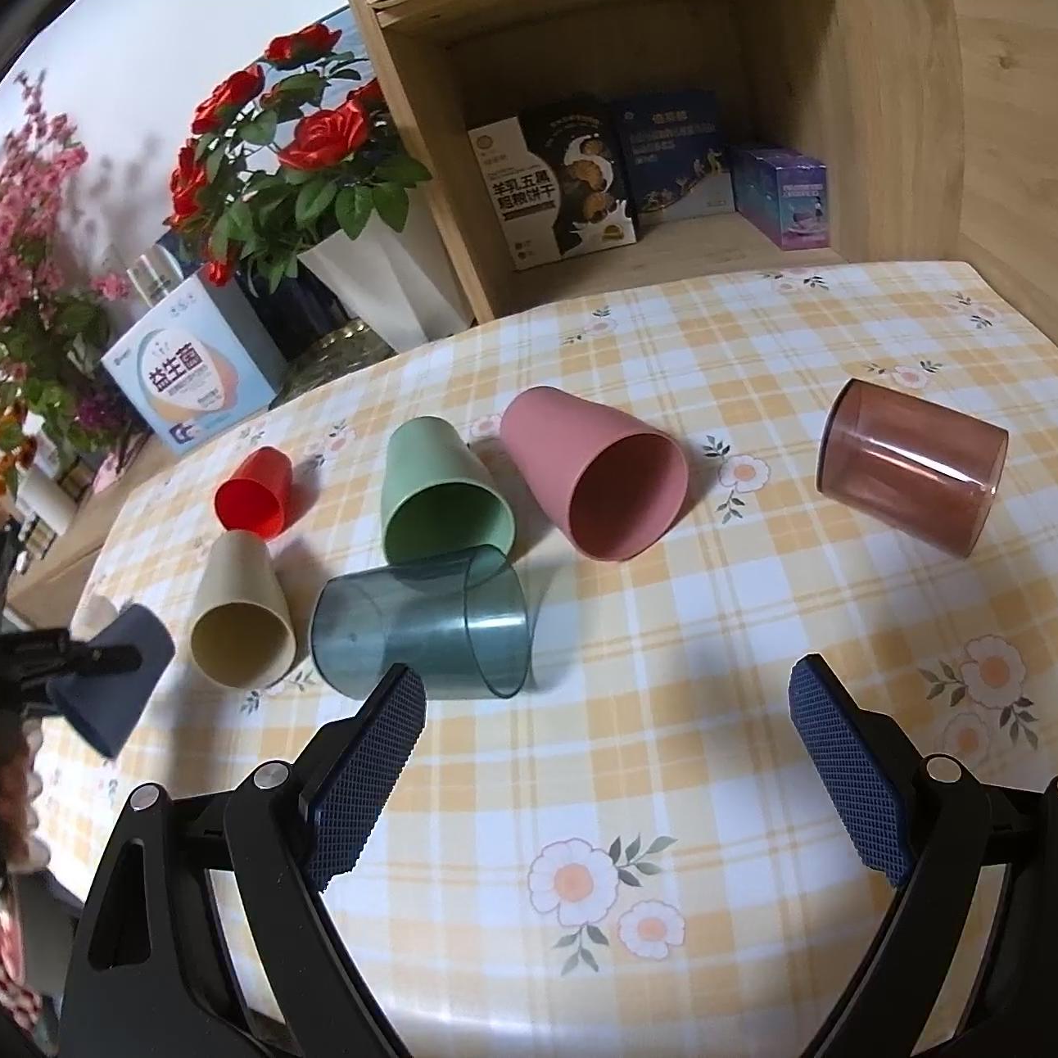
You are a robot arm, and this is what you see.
Query: Across the image, toward the red cup at pixel 253,494, which way does the green cup at pixel 440,501 need to go? Left or right?
(A) left
(B) right
Result: A
Query: Choose right or left: which side of the pink cup at pixel 635,464 is the red cup at pixel 253,494 on in the image?
(A) right
(B) left
Result: B
Query: When the pink cup at pixel 635,464 is moved over to the box at pixel 553,172, does it end up farther from the camera or closer to it?
(A) closer
(B) farther
Result: B
Query: To reach the box at pixel 553,172, which way would the red cup at pixel 253,494 need to slide across the image, right or left?
(A) left
(B) right
Result: B
Query: With the gripper fingers opening to 10 cm, is the pink cup at pixel 635,464 narrow enough to fit between them?
(A) No
(B) Yes
Result: B
Query: In the image, to move the green cup at pixel 440,501 to the box at pixel 553,172, is the direction down or up?
(A) down
(B) up
Result: B
Query: What vertical direction in the picture is the box at pixel 553,172 from the red cup at pixel 253,494, up or down?
(A) up
(B) down
Result: A
